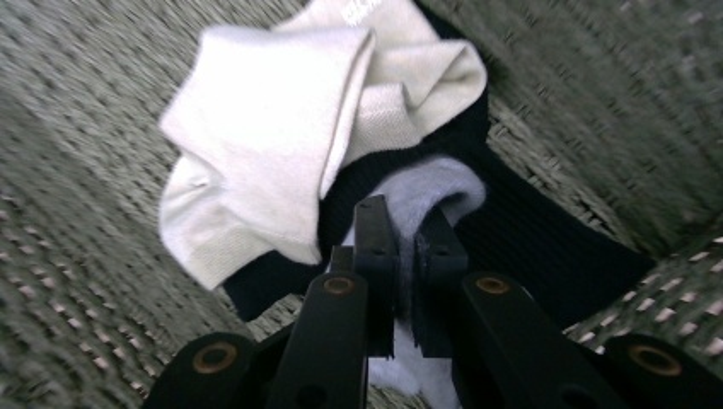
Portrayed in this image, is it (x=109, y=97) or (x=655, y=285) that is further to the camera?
(x=109, y=97)

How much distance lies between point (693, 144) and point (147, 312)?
0.885 ft

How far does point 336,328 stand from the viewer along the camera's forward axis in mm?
60

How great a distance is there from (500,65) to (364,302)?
0.424ft

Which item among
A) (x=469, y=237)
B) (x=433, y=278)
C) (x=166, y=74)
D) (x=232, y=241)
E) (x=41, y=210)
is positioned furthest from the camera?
(x=41, y=210)

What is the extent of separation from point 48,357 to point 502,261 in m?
0.189

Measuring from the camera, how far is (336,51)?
0.122m

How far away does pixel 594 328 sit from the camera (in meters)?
0.153

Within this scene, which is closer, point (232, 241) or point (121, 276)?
point (232, 241)

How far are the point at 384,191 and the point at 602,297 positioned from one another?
0.093 m

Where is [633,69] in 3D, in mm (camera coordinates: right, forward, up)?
(108, 146, 54)

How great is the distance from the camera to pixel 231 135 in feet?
0.473

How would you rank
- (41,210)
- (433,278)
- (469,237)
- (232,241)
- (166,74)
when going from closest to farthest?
1. (433,278)
2. (469,237)
3. (232,241)
4. (166,74)
5. (41,210)

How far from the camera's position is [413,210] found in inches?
3.81

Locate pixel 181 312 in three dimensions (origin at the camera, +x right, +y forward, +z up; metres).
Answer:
(-0.096, 0.198, -0.058)

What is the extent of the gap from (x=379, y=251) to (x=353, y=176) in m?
0.062

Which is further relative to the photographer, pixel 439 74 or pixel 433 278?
pixel 439 74

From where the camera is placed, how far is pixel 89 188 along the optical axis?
0.193 m

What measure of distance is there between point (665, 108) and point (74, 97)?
0.270 m

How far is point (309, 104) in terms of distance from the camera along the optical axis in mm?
128

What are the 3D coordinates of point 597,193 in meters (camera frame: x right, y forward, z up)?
(0.101, 0.158, 0.005)

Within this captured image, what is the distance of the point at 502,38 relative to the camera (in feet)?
0.501

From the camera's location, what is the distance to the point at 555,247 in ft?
0.438
